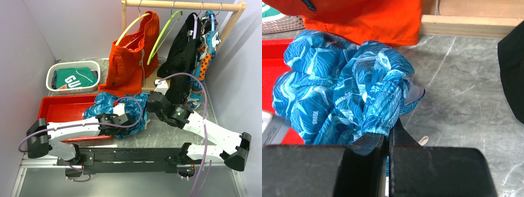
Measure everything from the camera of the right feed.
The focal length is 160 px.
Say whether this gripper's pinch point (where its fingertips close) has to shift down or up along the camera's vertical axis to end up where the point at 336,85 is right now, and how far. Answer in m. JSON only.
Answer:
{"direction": "up", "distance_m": 0.043}

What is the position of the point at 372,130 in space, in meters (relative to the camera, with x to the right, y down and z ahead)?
(-0.015, 0.020, 0.101)

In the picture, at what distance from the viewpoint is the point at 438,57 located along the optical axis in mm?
363

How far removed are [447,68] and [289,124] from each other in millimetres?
309

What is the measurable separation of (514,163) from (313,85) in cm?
42.0

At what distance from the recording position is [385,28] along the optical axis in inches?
14.14

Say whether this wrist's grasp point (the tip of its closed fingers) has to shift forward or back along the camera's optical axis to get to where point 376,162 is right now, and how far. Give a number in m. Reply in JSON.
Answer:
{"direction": "back", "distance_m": 0.092}

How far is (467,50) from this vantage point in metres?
0.350

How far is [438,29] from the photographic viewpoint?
1.144 feet

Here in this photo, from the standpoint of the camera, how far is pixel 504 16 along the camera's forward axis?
33.6 centimetres

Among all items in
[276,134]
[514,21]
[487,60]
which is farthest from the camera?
[487,60]

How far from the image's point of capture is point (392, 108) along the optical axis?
0.380ft

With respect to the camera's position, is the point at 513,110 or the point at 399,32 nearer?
the point at 513,110

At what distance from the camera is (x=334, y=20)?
382mm

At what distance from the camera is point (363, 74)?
0.584 ft

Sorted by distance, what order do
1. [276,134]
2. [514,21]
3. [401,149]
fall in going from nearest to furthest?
[401,149] → [276,134] → [514,21]

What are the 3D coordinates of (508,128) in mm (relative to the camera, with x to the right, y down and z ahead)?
(220, 61, 313)

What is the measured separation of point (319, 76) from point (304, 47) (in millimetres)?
86

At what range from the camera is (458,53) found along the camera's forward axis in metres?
0.354

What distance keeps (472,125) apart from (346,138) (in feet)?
0.879

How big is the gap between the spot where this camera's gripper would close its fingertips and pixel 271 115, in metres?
0.120

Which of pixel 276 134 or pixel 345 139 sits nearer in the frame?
pixel 276 134

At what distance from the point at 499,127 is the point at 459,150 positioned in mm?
347

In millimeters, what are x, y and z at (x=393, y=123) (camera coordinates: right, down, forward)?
(-2, 18, 111)

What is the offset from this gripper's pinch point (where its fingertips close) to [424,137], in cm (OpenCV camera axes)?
(6.7, 6.7, 19.9)

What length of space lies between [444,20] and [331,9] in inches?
8.78
